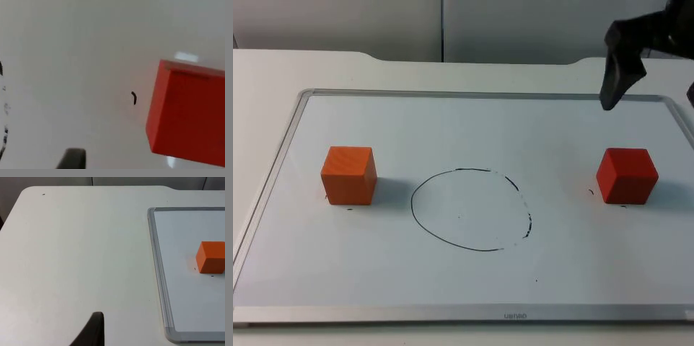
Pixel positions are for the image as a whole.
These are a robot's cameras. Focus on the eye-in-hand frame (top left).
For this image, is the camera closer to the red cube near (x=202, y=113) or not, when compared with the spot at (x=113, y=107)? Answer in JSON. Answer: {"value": true}
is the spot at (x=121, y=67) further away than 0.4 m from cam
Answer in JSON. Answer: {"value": false}
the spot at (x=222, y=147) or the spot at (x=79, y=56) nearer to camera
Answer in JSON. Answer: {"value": "spot at (x=222, y=147)"}
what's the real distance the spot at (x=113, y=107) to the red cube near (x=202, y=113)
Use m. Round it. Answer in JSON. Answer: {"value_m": 0.07}
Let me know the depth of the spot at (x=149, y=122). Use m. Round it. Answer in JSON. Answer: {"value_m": 0.24}
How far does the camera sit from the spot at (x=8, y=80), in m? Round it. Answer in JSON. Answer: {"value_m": 0.26}
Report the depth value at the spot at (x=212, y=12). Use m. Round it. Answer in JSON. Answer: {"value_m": 0.25}
